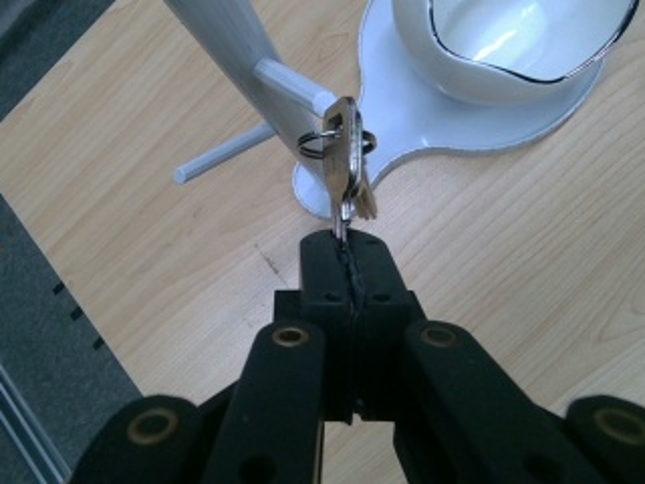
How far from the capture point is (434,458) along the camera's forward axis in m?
0.067

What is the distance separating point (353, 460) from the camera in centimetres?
30.9

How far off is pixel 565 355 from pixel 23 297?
1.192 metres

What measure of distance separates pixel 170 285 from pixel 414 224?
0.643 ft

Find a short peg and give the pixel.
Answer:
[297,85]

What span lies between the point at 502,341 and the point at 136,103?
0.347 meters

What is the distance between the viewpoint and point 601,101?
0.311 metres

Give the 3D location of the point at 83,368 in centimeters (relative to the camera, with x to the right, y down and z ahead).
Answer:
(-57.2, 30.2, 100.8)

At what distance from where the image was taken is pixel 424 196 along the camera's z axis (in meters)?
0.323

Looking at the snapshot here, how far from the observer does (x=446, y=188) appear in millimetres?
321

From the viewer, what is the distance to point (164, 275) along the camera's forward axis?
34.8 cm

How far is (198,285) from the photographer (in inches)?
13.46

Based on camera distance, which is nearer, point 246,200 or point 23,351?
point 246,200

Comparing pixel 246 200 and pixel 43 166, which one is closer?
pixel 246 200

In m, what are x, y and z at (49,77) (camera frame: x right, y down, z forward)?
(-0.254, -0.153, 0.389)

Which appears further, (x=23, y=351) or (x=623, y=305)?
(x=23, y=351)

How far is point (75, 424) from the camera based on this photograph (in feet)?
3.275

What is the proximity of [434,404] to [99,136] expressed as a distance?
393mm
